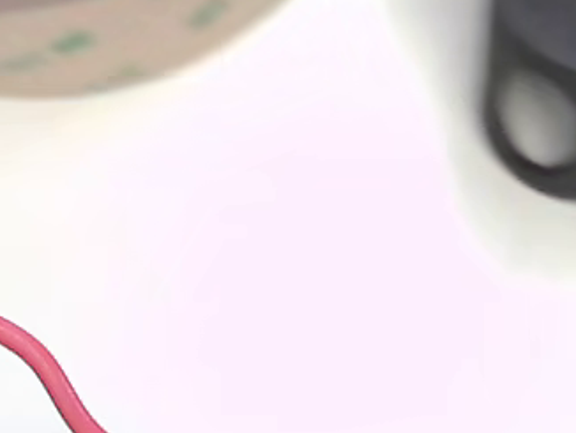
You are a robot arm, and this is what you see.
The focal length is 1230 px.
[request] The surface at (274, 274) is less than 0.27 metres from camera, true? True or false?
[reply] false
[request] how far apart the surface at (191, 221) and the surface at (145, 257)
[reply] approx. 0.018 metres
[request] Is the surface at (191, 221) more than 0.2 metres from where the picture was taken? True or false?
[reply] true
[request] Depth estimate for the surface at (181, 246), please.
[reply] approx. 0.384 metres
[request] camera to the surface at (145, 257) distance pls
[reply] approx. 0.383 metres
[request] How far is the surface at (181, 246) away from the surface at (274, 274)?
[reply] approx. 0.031 metres
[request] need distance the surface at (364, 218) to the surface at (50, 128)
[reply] approx. 0.111 metres
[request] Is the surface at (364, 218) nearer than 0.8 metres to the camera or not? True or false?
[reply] true
